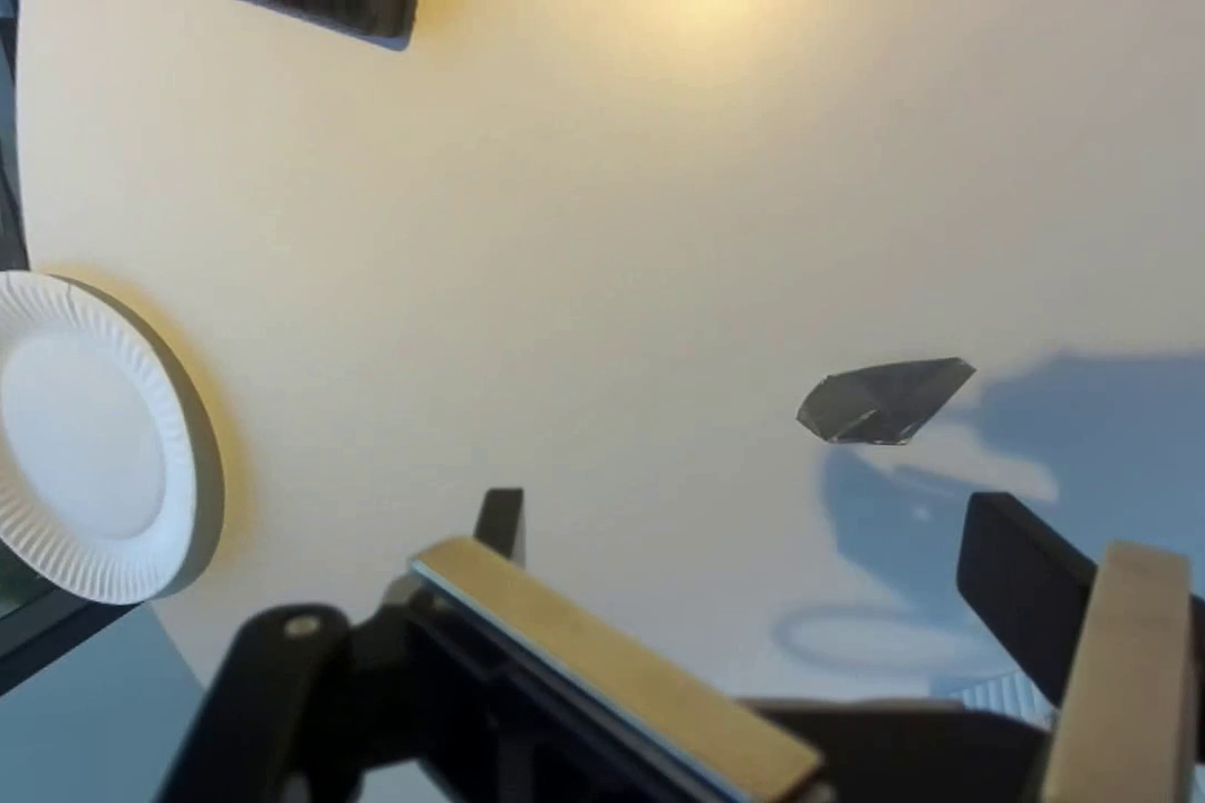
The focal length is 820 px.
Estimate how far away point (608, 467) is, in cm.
41.6
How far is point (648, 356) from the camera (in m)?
0.387
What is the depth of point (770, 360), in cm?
36.5
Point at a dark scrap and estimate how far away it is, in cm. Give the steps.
Pixel: (885, 402)
Edge pixels: (796, 418), (951, 396)
Apparent span = sqrt((951 - 796)^2 + (418 - 396)^2) = 157 px
True span: about 6.5 cm
Distance = focal length * true span / apparent span = 820 * 6.5 / 157 = 33.9 cm
